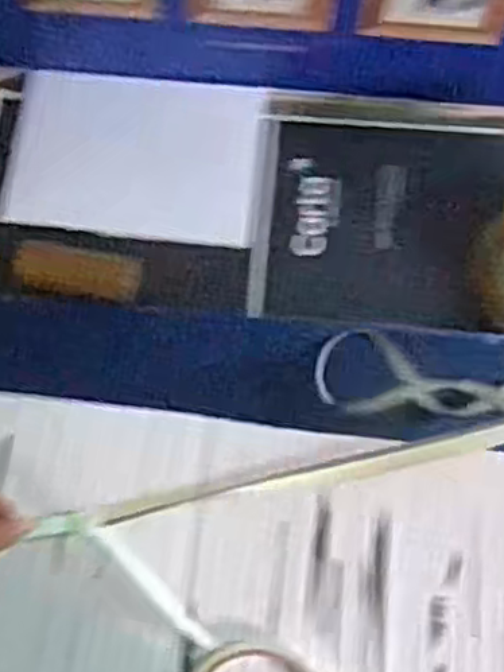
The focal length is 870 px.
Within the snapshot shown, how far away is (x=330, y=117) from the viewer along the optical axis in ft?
2.87

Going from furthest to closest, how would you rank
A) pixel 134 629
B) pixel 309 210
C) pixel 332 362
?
1. pixel 309 210
2. pixel 332 362
3. pixel 134 629

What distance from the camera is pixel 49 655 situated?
51.6 centimetres

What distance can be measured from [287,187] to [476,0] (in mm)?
230

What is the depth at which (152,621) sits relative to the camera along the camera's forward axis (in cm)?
52.4

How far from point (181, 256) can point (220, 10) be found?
0.23m

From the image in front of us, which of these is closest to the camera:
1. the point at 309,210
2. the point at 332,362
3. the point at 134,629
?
the point at 134,629

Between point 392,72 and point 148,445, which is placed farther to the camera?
point 392,72

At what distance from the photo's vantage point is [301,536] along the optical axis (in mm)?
543

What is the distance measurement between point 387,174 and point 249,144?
137 mm

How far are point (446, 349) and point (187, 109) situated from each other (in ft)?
1.16

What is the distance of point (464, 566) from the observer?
54.4 cm

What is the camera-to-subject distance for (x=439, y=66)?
85.0 centimetres

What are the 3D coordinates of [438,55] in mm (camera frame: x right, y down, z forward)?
(179, -270, 844)

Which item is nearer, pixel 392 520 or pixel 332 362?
pixel 392 520

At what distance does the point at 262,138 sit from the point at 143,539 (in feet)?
1.50

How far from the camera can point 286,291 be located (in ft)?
2.62

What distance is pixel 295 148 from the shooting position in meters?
0.85

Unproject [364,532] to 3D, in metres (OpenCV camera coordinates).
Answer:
(0.070, 0.124, 0.548)

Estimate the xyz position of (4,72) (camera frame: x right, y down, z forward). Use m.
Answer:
(-0.252, -0.269, 0.874)

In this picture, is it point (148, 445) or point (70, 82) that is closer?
point (148, 445)

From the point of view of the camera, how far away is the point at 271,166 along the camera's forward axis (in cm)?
84.5

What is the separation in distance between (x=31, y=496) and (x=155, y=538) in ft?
0.28
